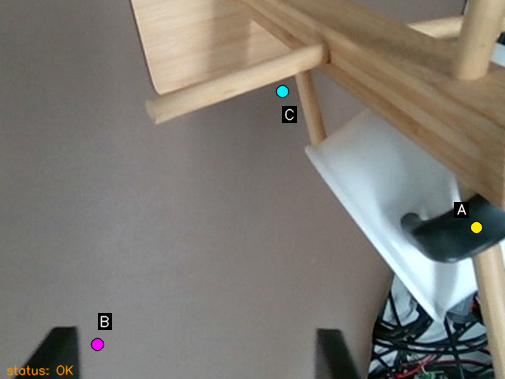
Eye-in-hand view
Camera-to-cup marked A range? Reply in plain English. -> Its depth is about 157 millimetres.
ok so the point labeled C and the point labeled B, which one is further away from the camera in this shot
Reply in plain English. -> The farther one is the point labeled B.
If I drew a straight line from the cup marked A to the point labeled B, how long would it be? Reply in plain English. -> My estimate is 504 millimetres.
